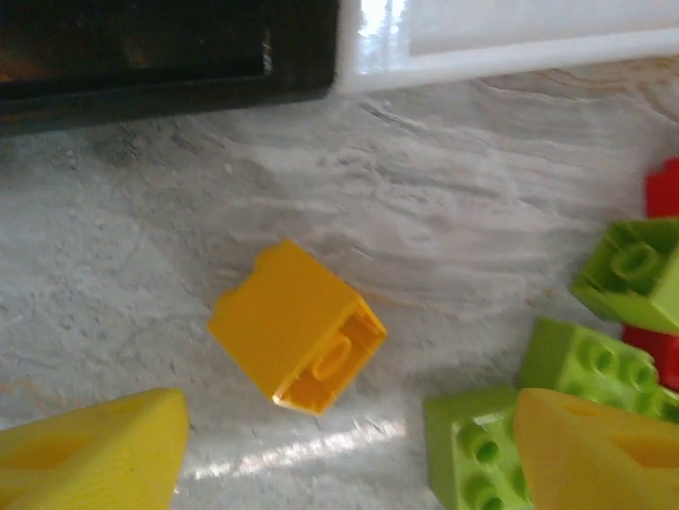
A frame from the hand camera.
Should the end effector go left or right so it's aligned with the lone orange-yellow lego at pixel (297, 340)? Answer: Left
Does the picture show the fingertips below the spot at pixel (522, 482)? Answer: No
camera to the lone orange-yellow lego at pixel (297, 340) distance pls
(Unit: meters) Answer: 0.097 m
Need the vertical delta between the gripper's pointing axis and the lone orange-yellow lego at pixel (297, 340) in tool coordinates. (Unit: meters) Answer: Up: 0.012 m
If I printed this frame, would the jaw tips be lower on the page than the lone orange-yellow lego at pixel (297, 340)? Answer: Yes
